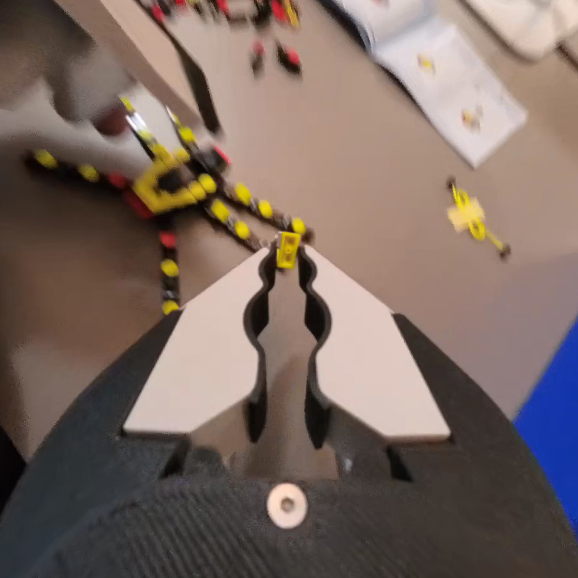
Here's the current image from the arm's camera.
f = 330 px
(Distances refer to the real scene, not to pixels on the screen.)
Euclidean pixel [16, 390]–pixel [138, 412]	14 cm
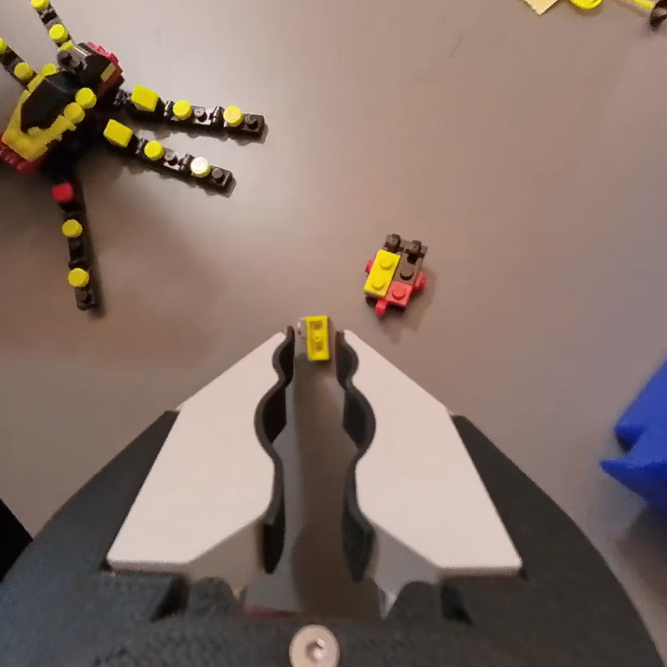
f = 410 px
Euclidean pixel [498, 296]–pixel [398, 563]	12 cm
